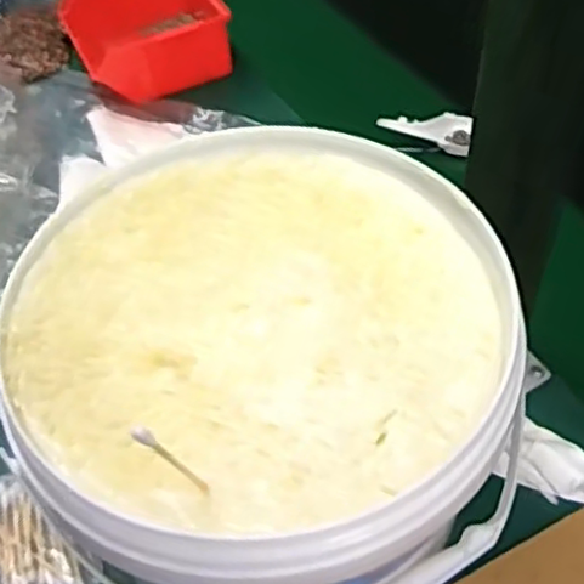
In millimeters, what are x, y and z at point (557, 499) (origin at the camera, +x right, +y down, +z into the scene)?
(164, 128, 481)

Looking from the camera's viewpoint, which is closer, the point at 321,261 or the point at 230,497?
the point at 230,497

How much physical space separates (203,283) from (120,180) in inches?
2.90

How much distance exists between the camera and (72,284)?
1.266 ft

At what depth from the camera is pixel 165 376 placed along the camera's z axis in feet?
1.20

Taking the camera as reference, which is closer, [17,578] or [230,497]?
[230,497]

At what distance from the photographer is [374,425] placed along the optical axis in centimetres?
33.7

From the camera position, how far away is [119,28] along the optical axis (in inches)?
31.48

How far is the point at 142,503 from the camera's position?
12.45 inches

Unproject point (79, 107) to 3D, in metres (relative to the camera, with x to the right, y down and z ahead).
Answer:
(-0.191, -0.168, 0.749)

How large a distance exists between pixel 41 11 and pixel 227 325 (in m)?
0.59

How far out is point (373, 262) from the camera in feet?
1.29

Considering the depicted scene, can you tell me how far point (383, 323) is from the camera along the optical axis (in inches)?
14.44

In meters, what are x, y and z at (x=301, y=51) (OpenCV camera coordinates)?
(0.012, -0.258, 0.864)

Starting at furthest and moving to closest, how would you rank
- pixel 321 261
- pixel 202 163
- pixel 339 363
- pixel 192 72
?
pixel 192 72 > pixel 202 163 > pixel 321 261 > pixel 339 363

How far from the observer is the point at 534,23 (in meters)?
0.34

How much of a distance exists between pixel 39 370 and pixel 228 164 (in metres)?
0.15

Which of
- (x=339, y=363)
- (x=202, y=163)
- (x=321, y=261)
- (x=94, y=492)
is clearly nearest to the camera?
(x=94, y=492)

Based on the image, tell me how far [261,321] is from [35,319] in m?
0.10

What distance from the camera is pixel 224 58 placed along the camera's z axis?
29.68 inches

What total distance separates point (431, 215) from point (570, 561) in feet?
0.72

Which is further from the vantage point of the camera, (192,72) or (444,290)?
(192,72)

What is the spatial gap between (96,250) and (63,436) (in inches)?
3.98
